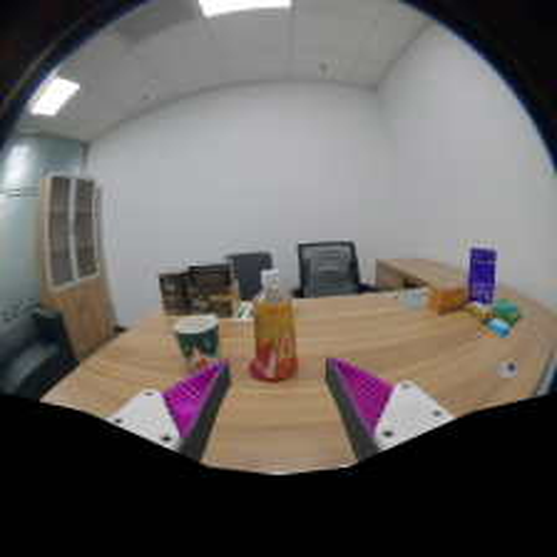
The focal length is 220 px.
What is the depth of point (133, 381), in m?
0.318
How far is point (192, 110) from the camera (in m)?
1.561
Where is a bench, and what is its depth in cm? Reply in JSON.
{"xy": [448, 349], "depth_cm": 34.5}
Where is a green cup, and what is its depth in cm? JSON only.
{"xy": [197, 336], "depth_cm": 34.9}
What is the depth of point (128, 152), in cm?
160.6
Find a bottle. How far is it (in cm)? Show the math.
Position in the image: (274, 324)
Opposite edges: (254, 326), (294, 323)
Size in pixels = √((294 − 254)² + (326 − 323)²) = 40 px
True size ≈ 6.4 cm
Depth = focal length × true size / size in pixels = 220 × 6.4 / 40 = 35.2 cm
